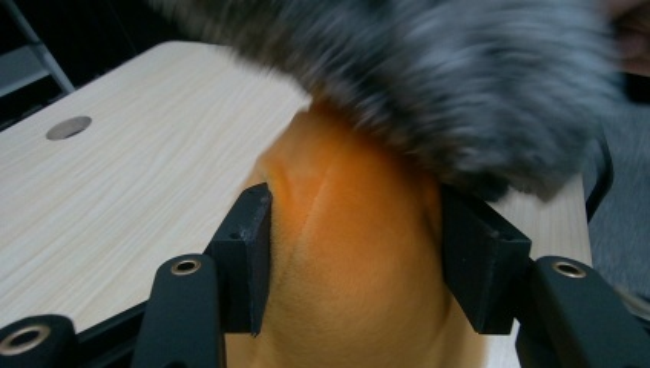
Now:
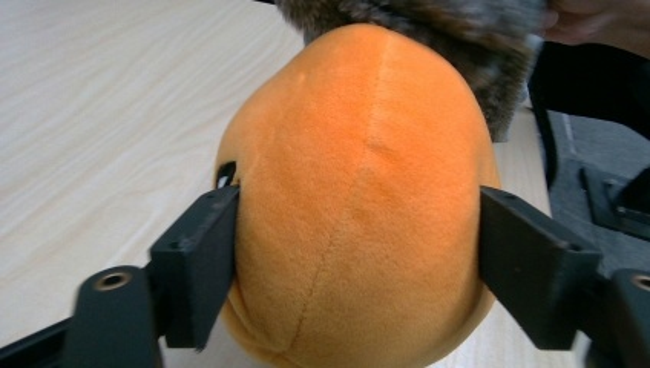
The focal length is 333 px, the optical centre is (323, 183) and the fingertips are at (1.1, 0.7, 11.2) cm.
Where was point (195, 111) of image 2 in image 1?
[244, 167]
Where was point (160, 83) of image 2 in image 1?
[216, 143]
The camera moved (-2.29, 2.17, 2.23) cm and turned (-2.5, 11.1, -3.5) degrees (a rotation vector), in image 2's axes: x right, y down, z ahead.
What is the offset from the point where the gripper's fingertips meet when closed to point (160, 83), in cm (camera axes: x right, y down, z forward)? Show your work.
Same point in image 1: (216, 143)
Lens distortion: small
Corrected for the turn = (216, 143) rotated by (2.5, -11.1, 3.5) degrees = (142, 115)
Parallax in y = 115 − 83 = 32 px
Pixels from centre = 115 − 183 = -68 px
Depth = (focal length × move down − pixels from centre × move ahead) ÷ parallax = (333 × 2.17 − (-68) × 2.23) ÷ 32 = (722.61 − (-151.64)) ÷ 32 = 874.25 ÷ 32 = 27.3 cm
Right of the camera ≈ -13.5 cm
Down from the camera ≈ -8.3 cm
From the fingertips = (right, down, depth) − fingertips = (-13.5, -8.3, 27.3) − (1.1, 0.7, 11.2) = (-14.6, -9.0, 16.1) cm
Would the fingertips close on that exact spot? no
